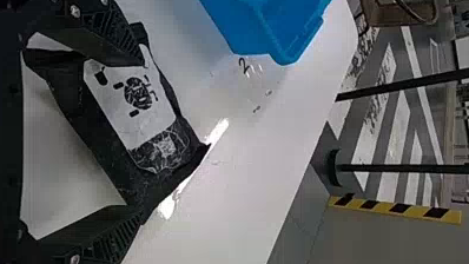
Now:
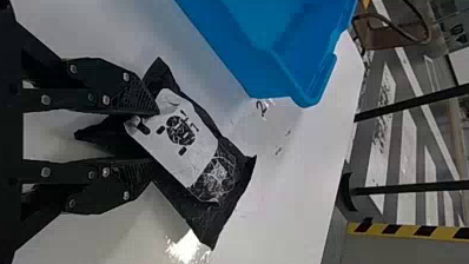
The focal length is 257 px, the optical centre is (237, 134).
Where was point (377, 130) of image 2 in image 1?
[371, 110]
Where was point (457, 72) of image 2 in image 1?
[460, 59]
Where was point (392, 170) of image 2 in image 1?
[380, 150]
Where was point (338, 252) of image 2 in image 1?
[317, 222]
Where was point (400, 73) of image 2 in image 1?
[402, 55]
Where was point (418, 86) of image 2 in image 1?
[419, 70]
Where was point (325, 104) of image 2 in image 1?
[310, 73]
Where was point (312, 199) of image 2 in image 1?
[285, 158]
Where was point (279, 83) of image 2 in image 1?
[260, 39]
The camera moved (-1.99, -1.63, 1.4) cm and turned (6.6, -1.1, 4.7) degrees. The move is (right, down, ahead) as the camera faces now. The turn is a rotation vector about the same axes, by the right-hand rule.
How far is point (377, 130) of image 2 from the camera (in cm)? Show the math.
In image 1: (371, 110)
Lens distortion: small
Without the rotation = (371, 110) rotated by (-6.6, 1.1, -4.7) degrees = (375, 128)
Parallax in x = 375 - 377 = -2 px, too small to triangulate
Depth by eye ≈ 270.9 cm
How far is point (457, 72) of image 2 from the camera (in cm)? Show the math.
In image 1: (460, 59)
Lens distortion: small
Without the rotation = (460, 59) rotated by (-6.6, 1.1, -4.7) degrees = (456, 71)
Parallax in x = 456 - 457 = -1 px, too small to triangulate
Depth by eye ≈ 548.4 cm
